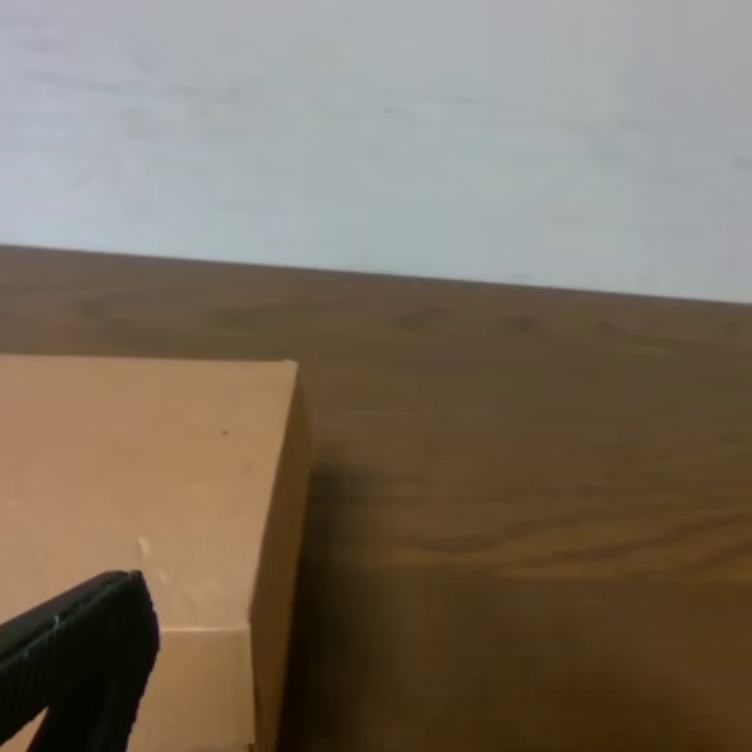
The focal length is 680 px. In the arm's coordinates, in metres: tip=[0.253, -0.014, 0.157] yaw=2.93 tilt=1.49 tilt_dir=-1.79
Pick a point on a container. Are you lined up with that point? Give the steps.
Container: at (47, 502)
Going straight down, the gripper lands: below the picture
Offset right in the picture ~ -0.118 m
Offset up in the picture ~ 0.083 m
Picture right, in the arm's axes = (cos(yaw), sin(yaw)) = (cos(2.93), sin(2.93)) = (-0.978, 0.210)
Picture up, in the arm's axes = (-sin(yaw), cos(yaw)) = (-0.210, -0.978)
Move = offset right * picture right + offset up * picture up = -0.118 * (-0.978, 0.210) + 0.083 * (-0.210, -0.978) = (0.098, -0.106) m
Target = tip + move = (0.253, -0.014) + (0.098, -0.106) = (0.351, -0.120) m
Length of the move = sqrt(0.098**2 + (-0.106)**2) = 0.144 m
Lined up (within 0.02 m)? 0.144 >= 0.02, so no
